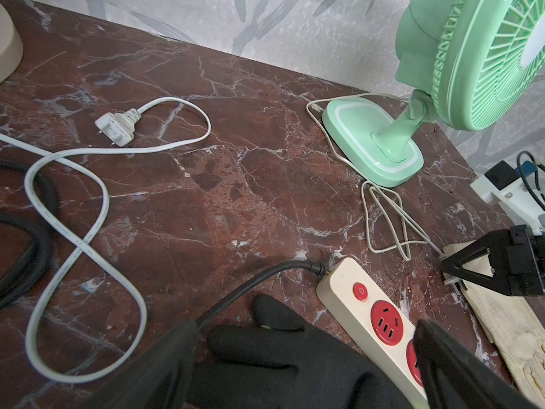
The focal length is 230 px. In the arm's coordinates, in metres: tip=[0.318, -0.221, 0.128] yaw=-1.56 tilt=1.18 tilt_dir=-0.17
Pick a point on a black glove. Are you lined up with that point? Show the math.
Black glove: at (280, 364)
Where the gripper would land, going straight down: (248, 363)
Gap right in the picture ≈ 0.025 m
Gap up in the picture ≈ 0.001 m
Picture right, in the arm's axes = (cos(yaw), sin(yaw)) = (cos(-1.56), sin(-1.56)) = (0.011, -1.000)
Picture up, in the arm's axes = (-sin(yaw), cos(yaw)) = (1.000, 0.011)
Move = gap right × picture right + gap up × picture up = 0.025 × (0.011, -1.000) + 0.001 × (1.000, 0.011) = (0.001, -0.025) m
New position = tip + move = (0.318, -0.221) + (0.001, -0.025) = (0.319, -0.246) m
Length of the move = √(0.001² + (-0.025)²) = 0.025 m
Lined up (within 0.02 m)? 0.025 ≥ 0.02, so no
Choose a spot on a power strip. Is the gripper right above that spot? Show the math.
Power strip: at (361, 318)
Where the gripper would land, going straight down: (248, 363)
Gap right in the picture ≈ 0.095 m
Gap up in the picture ≈ 0.034 m
Picture right, in the arm's axes = (cos(yaw), sin(yaw)) = (cos(-1.56), sin(-1.56)) = (0.011, -1.000)
Picture up, in the arm's axes = (-sin(yaw), cos(yaw)) = (1.000, 0.011)
Move = gap right × picture right + gap up × picture up = 0.095 × (0.011, -1.000) + 0.034 × (1.000, 0.011) = (0.035, -0.095) m
New position = tip + move = (0.318, -0.221) + (0.035, -0.095) = (0.353, -0.316) m
Length of the move = √(0.035² + (-0.095)²) = 0.101 m
Lined up (within 0.02 m)? 0.101 ≥ 0.02, so no
